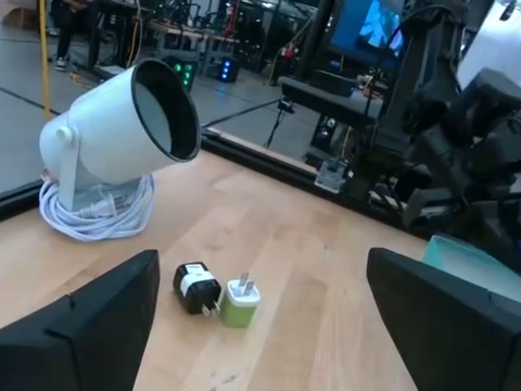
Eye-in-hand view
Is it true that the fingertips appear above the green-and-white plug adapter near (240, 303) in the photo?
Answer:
Yes.
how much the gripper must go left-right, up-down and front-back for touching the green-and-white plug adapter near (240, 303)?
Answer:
Left by 0.1 cm; down by 14.4 cm; forward by 17.3 cm.
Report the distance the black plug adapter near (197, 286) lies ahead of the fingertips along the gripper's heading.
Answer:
18.2 cm.
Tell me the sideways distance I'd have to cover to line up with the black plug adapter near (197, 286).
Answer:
Left by 4.1 cm.
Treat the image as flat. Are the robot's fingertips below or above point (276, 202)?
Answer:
Below.
